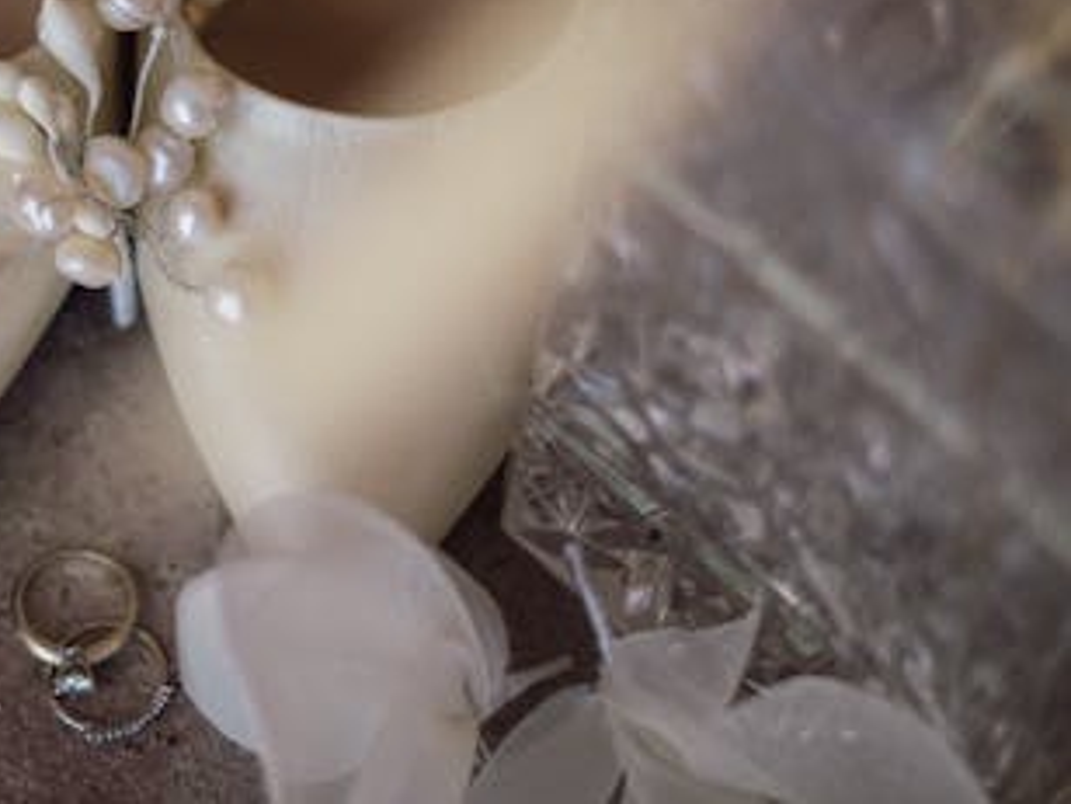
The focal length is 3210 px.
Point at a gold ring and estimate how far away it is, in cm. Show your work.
Location: (119, 725)
Edges: (74, 732), (165, 649)
Apparent size = sqrt((165 - 74)**2 + (732 - 649)**2) = 123 px
Real size ~ 1.8 cm
Depth = focal length * real size / apparent size = 3210 * 1.8 / 123 = 47.0 cm
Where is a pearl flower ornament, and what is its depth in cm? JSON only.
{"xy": [85, 161], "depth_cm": 46.9}
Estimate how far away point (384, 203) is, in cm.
46.7
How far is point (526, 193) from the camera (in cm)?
47.3
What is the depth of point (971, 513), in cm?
39.8
